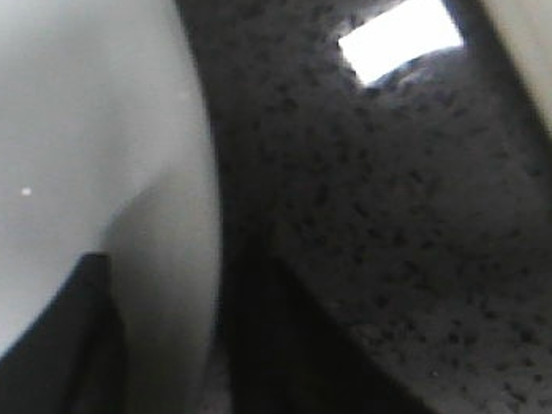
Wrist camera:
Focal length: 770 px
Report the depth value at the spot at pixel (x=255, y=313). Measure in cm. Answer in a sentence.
The spot at pixel (x=255, y=313) appears at a camera distance of 10.8 centimeters.

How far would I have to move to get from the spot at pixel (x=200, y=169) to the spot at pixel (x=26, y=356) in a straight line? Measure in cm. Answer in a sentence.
Measured in 3D, the distance from the spot at pixel (x=200, y=169) to the spot at pixel (x=26, y=356) is 3.9 centimeters.

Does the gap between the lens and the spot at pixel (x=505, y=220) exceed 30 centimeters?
No.

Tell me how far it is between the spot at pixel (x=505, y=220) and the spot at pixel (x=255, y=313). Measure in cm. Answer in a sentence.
The real-world distance between the spot at pixel (x=505, y=220) and the spot at pixel (x=255, y=313) is approximately 4.1 centimeters.

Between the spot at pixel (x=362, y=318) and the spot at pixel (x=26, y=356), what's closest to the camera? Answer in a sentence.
From the camera's viewpoint, the closer of the spot at pixel (x=362, y=318) and the spot at pixel (x=26, y=356) is the spot at pixel (x=26, y=356).

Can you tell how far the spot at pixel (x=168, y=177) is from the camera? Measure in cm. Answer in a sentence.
The spot at pixel (x=168, y=177) is at a depth of 11.4 centimeters.

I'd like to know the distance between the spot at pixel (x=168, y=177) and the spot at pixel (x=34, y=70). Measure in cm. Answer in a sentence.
In the real scene, the spot at pixel (x=168, y=177) and the spot at pixel (x=34, y=70) are separated by 2.6 centimeters, point to point.

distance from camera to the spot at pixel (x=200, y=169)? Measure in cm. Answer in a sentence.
From where the picture was taken, the spot at pixel (x=200, y=169) is about 11.3 centimeters away.

